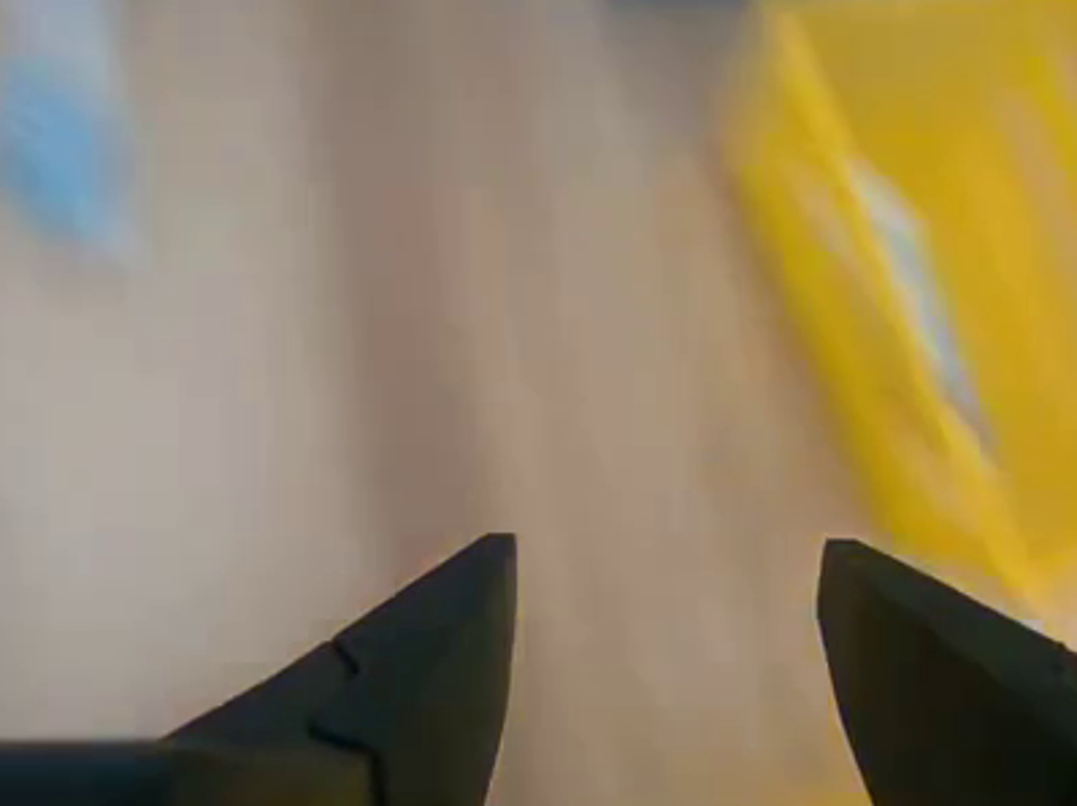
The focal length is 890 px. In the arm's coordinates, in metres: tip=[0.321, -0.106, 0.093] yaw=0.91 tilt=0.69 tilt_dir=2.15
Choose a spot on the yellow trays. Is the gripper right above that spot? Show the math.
Yellow trays: pixel (1045, 279)
Spot straight below the gripper: (533, 620)
Offset right in the image ≈ 0.152 m
Offset up in the image ≈ 0.103 m
Image right, in the arm's axes = (cos(yaw), sin(yaw)) = (cos(0.91), sin(0.91)) = (0.614, 0.790)
Image up, in the arm's axes = (-sin(yaw), cos(yaw)) = (-0.790, 0.614)
Move = offset right · image right + offset up · image up = 0.152 · (0.614, 0.790) + 0.103 · (-0.790, 0.614) = (0.012, 0.183) m
Target = tip + move = (0.321, -0.106) + (0.012, 0.183) = (0.333, 0.077) m
Length of the move = √(0.012² + 0.183²) = 0.183 m
Lined up (within 0.02 m)? 0.183 ≥ 0.02, so no
